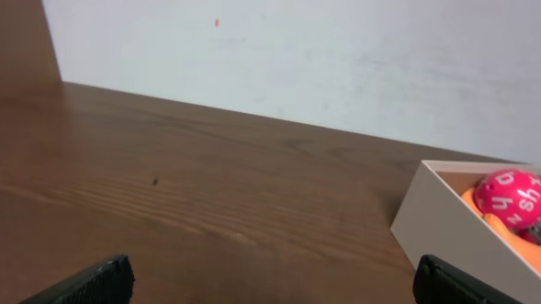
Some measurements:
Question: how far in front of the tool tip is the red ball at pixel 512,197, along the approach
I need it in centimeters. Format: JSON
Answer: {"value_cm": 18.5}

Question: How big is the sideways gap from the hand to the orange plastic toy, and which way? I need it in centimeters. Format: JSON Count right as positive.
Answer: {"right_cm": 25.0}

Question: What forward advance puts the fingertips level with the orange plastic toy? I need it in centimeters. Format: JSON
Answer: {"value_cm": 13.7}

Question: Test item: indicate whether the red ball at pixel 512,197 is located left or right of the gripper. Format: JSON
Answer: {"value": "right"}

